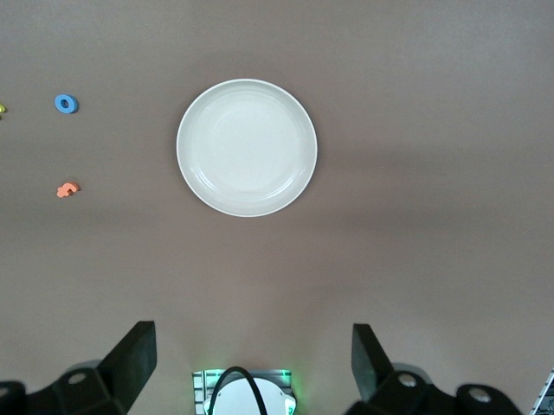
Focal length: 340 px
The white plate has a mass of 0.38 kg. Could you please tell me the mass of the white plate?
The white plate has a mass of 0.38 kg.
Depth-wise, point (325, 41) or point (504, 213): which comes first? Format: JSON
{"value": "point (325, 41)"}
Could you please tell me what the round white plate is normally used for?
It is normally used for serving or holding food.
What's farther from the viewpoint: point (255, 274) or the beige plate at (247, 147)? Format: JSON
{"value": "point (255, 274)"}
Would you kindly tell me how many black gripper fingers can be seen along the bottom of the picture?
Two gripper fingers
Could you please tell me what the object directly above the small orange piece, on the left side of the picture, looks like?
A small blue ring
